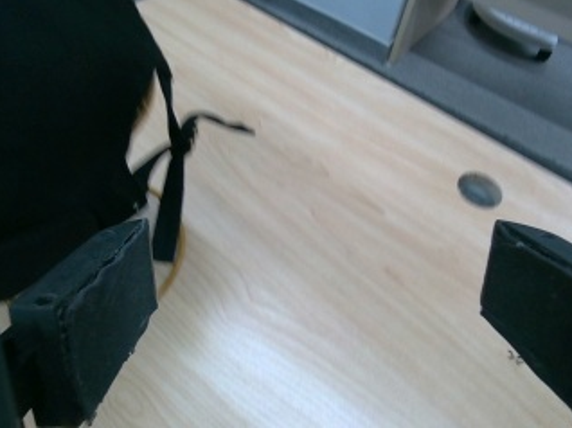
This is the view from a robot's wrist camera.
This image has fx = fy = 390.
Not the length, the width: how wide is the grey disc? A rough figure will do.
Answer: approximately 5 centimetres
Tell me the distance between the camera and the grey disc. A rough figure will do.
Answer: approximately 43 centimetres
